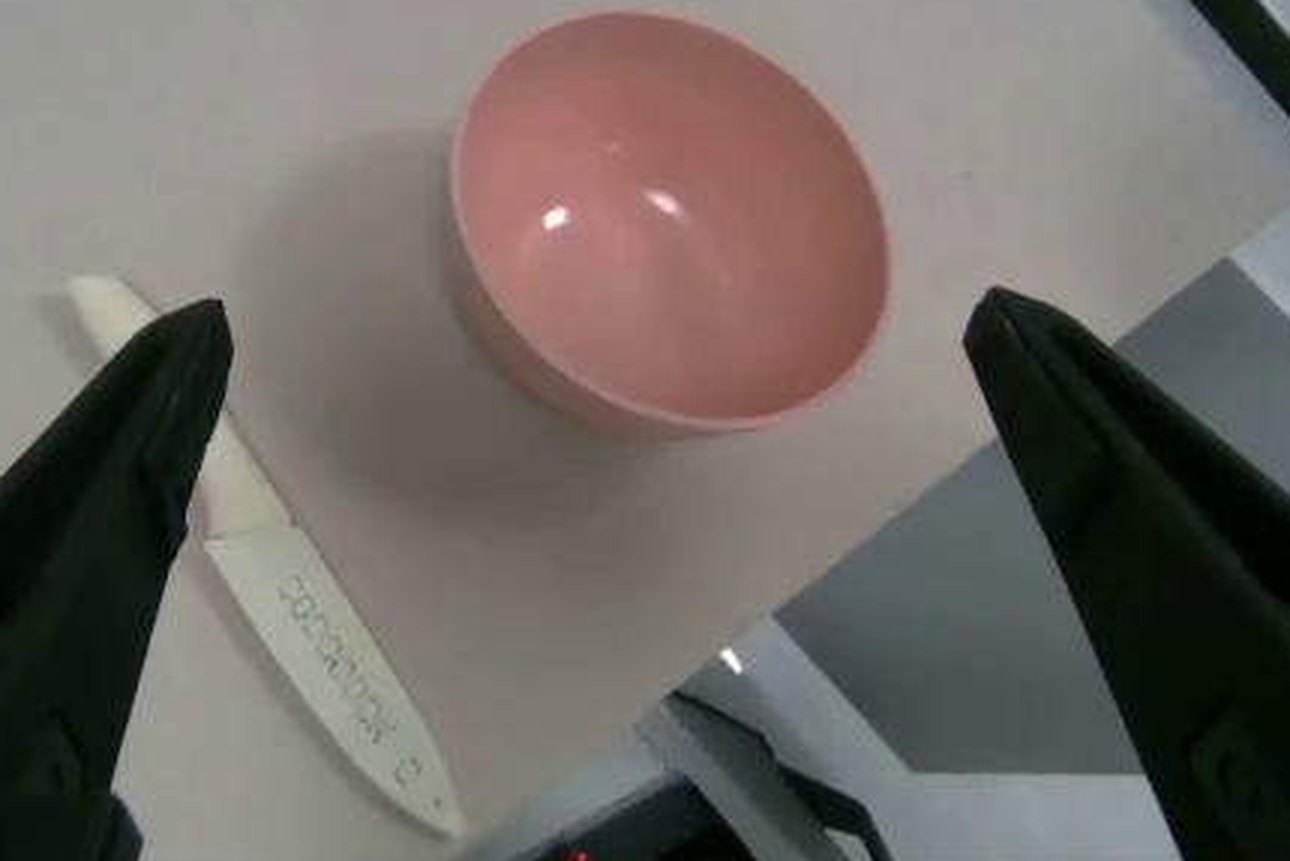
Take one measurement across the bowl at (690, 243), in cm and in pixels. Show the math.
Actual span ≈ 15.6 cm
Edge pixels: (504, 57), (832, 385)
Span in pixels = √((832 − 504)² + (385 − 57)²) = 464 px
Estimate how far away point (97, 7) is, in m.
0.38
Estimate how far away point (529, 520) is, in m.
0.34
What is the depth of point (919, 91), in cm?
49.2
